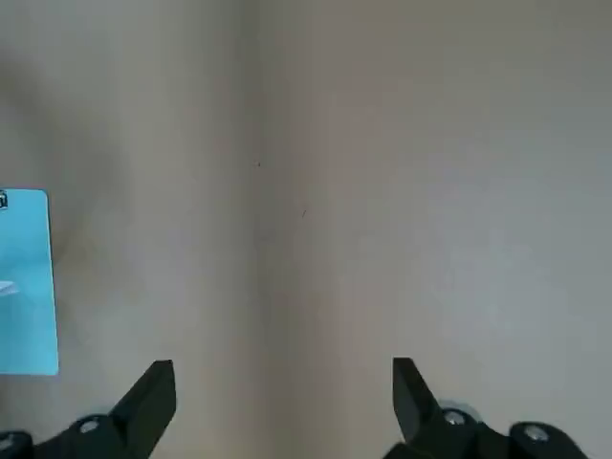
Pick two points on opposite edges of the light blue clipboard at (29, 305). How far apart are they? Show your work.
True span ≈ 30.2 cm
Opposite edges: (29, 189), (29, 373)
Span in the image = 373 − 189 = 184 px
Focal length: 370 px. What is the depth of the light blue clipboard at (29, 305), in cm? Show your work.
Distance = focal length × true span / span in the image = 370 × 30.2 / 184 = 60.7 cm
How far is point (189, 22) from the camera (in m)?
0.539
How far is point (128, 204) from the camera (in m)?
0.573
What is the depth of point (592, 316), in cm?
57.4
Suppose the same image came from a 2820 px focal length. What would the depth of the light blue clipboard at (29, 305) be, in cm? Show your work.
Distance = focal length × true span / span in the image = 2820 × 30.2 / 184 = 462.8 cm
